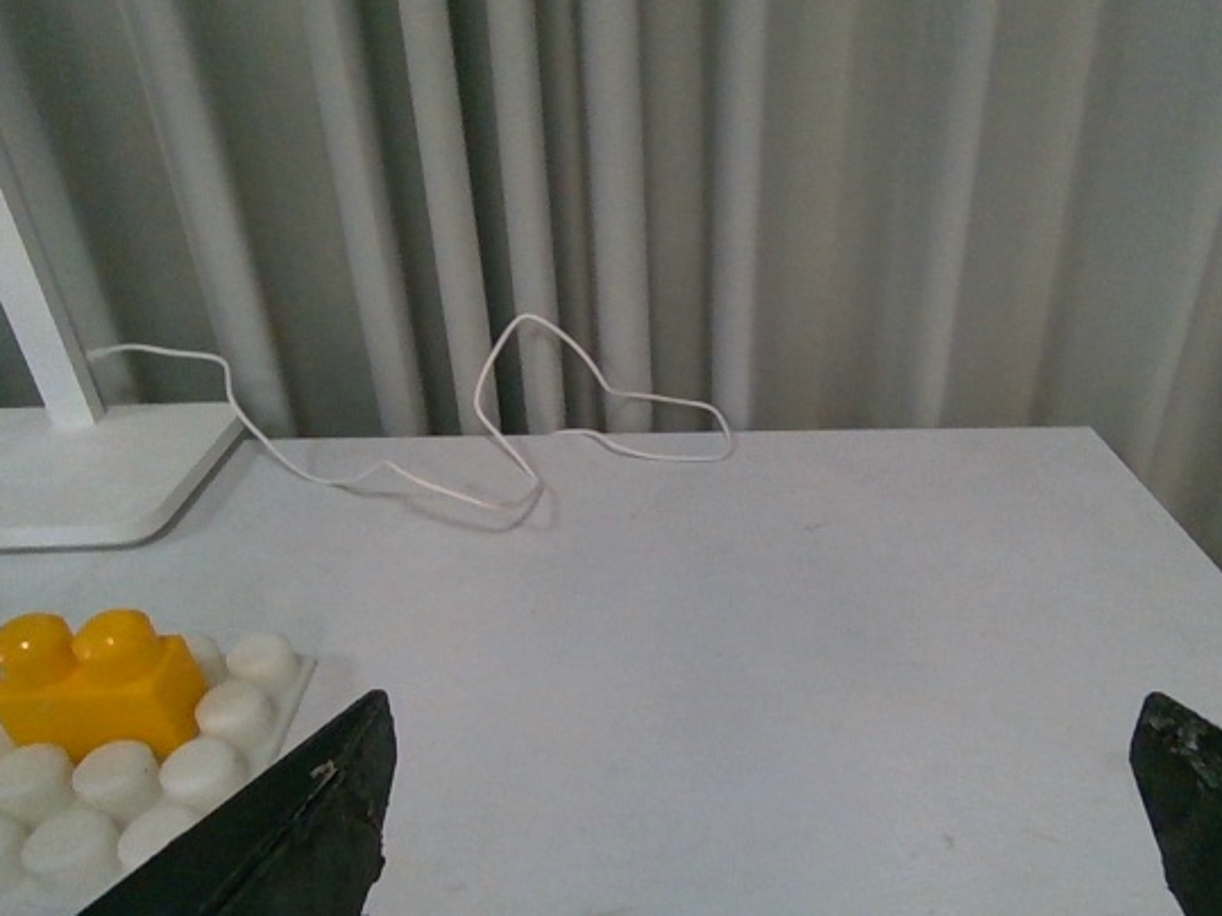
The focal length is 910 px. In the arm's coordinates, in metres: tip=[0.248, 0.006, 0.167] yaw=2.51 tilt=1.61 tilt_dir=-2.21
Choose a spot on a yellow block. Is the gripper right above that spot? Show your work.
Yellow block: pixel (94, 688)
Where the gripper would land: below the picture
Gap right in the picture ≈ -0.220 m
Gap up in the picture ≈ 0.176 m
Picture right, in the arm's axes = (cos(yaw), sin(yaw)) = (cos(2.51), sin(2.51)) = (-0.807, 0.590)
Picture up, in the arm's axes = (-sin(yaw), cos(yaw)) = (-0.590, -0.807)
Move = gap right · picture right + gap up · picture up = -0.220 · (-0.807, 0.590) + 0.176 · (-0.590, -0.807) = (0.074, -0.272) m
New position = tip + move = (0.248, 0.006) + (0.074, -0.272) = (0.322, -0.266) m
Distance to move = √(0.074² + (-0.272)²) = 0.282 m
Lined up (within 0.02 m)? 0.282 ≥ 0.02, so no
